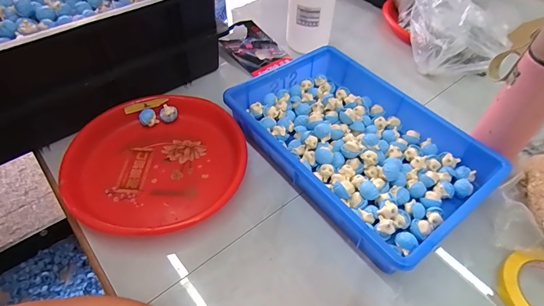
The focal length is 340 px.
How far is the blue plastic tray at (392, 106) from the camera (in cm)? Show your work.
Edges: (283, 64), (451, 232)
Physical span ≈ 36.6 cm
Apparent span = √((451 - 283)² + (232 - 64)²) = 238 px
Depth = focal length × physical span / apparent span = 340 × 36.6 / 238 = 52.3 cm
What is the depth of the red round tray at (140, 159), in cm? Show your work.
Edges: (60, 164), (247, 164)
Physical span ≈ 27.8 cm
Apparent span = 247 - 60 = 187 px
Depth = focal length × physical span / apparent span = 340 × 27.8 / 187 = 50.5 cm
